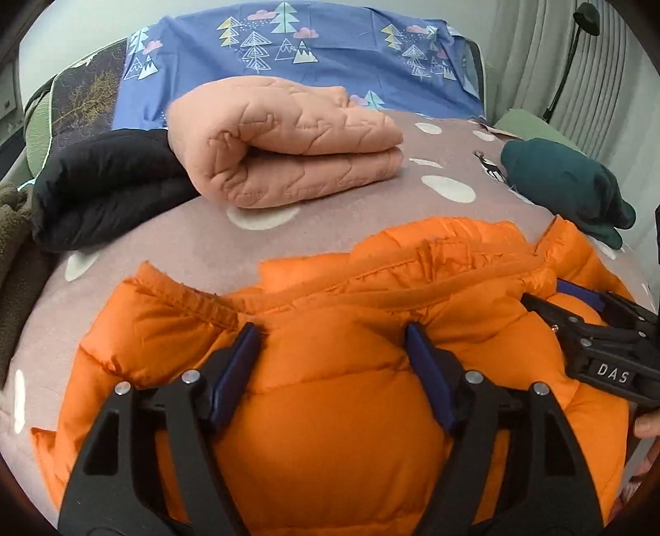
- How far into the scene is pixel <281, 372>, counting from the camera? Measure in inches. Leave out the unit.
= 3.4
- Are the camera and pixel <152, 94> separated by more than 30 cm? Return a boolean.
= True
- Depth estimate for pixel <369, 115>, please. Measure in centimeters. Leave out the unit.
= 22.2
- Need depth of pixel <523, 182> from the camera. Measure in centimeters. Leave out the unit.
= 35.9
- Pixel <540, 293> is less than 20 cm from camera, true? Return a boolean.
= True
